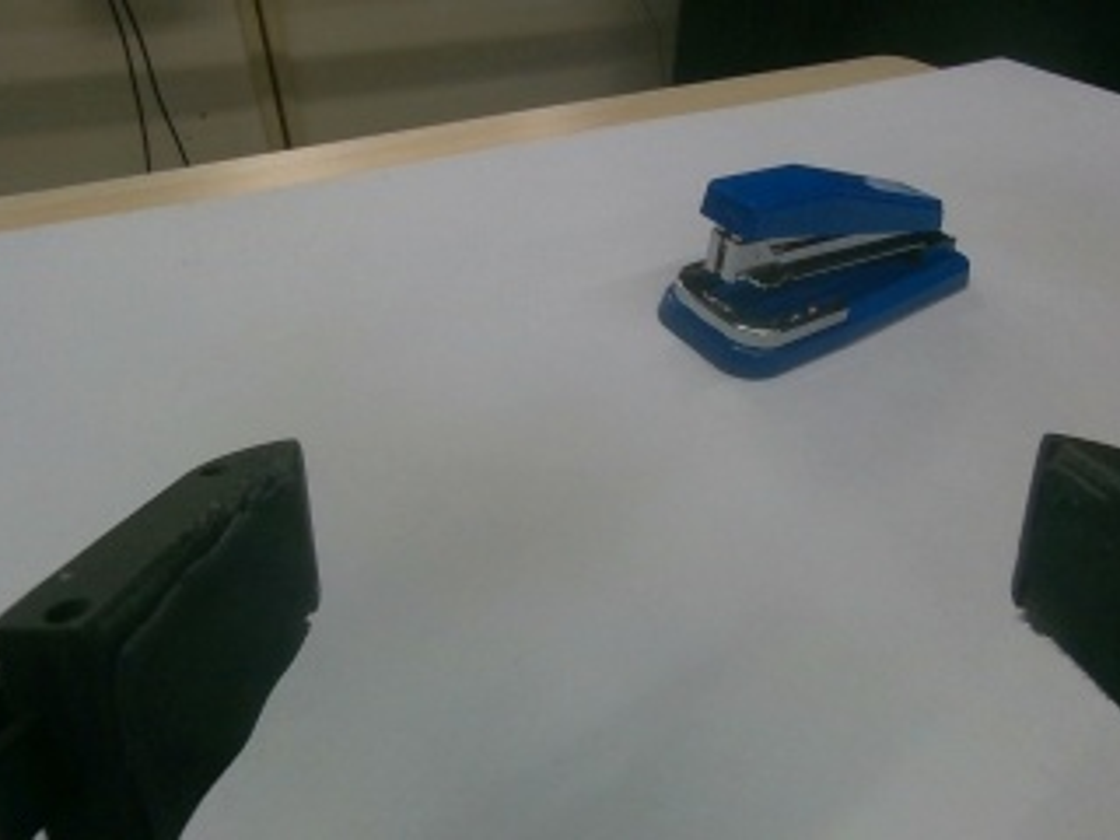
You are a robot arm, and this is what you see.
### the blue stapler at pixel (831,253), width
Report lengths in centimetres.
6.7 cm

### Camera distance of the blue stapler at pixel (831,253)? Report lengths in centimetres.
28.1 cm

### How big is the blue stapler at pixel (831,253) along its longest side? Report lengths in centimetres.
11.4 cm

